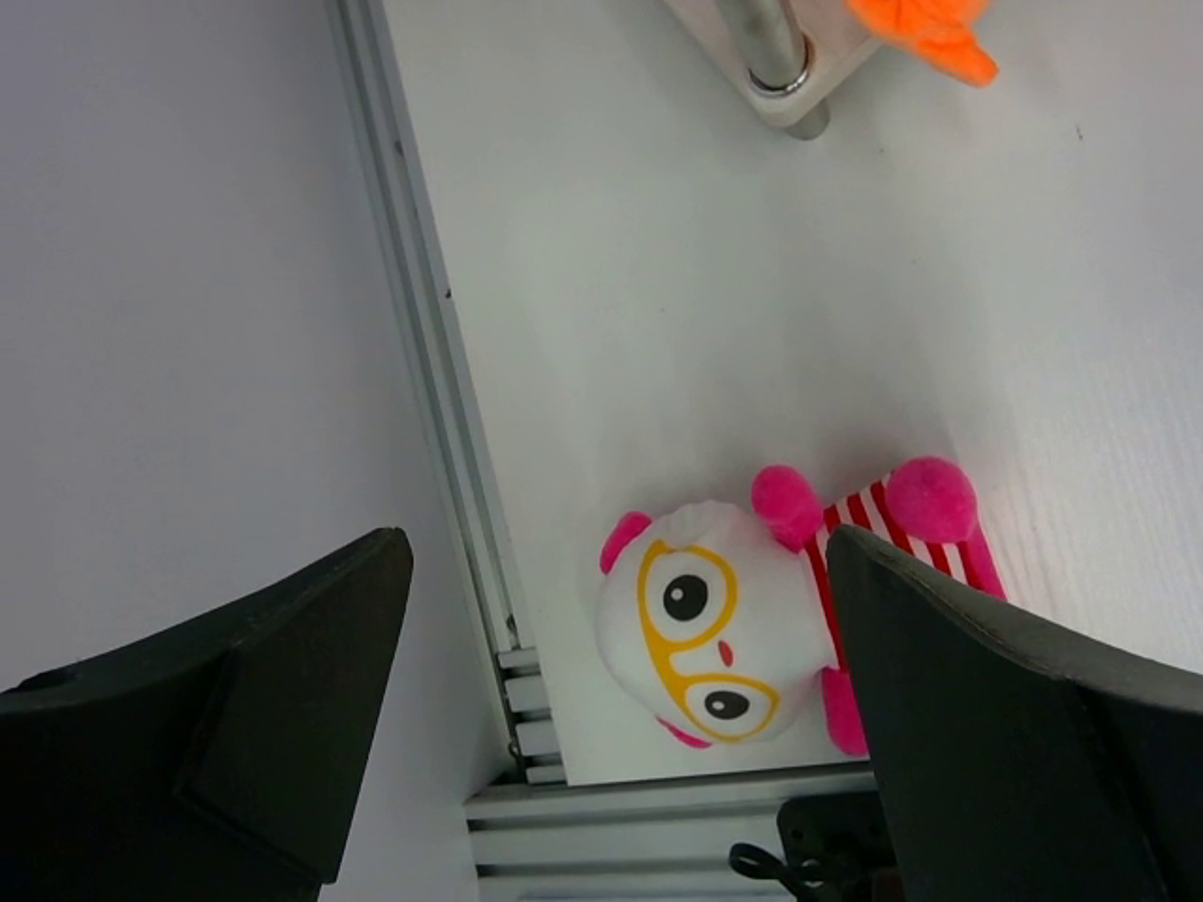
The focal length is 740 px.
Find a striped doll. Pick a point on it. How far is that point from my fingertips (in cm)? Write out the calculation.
Where the fingertips would meet: at (616, 546), depth ≈ 14.9 cm
Striped doll: at (711, 619), depth ≈ 32.0 cm
Ahead = object depth - fingertip depth = 32.0 - 14.9 = 17.1 cm
Right of the fingertips ≈ 4.3 cm
Down from the fingertips ≈ 5.4 cm
Distance = √(ahead² + right² + down²) = √(17.1² + 4.3² + 5.4²) = 18.4 cm
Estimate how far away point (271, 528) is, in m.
0.403
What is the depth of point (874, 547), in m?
0.126
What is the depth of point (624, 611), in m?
0.345
